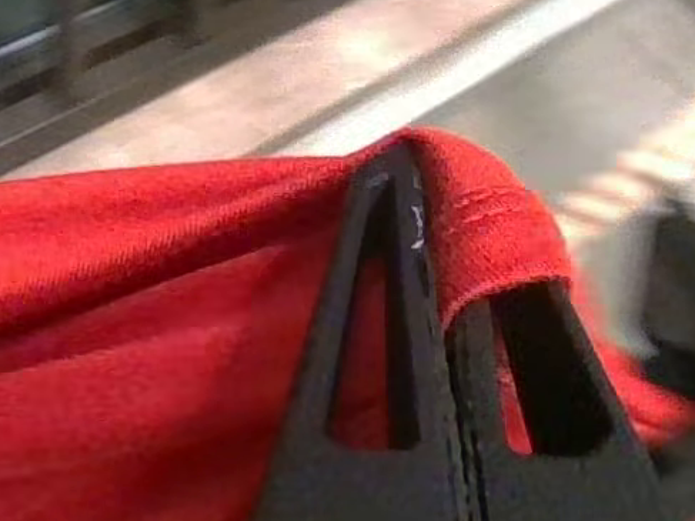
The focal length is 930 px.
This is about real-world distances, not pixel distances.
est. distance point (571,146) to point (286,70): 0.622 metres.
est. distance point (376,82) to point (654,66): 0.816 metres.
est. distance point (348,52) to point (674,56): 0.886 metres.
measured depth of point (348,52): 1.011 metres.
less depth (point (674,56) vs point (571,146)): Point (571,146).
point (186,36) depth (from camera): 0.876 metres.
camera distance point (654,66) minus point (286,70): 0.656 metres.
point (376,82) camera range: 1.012 metres.
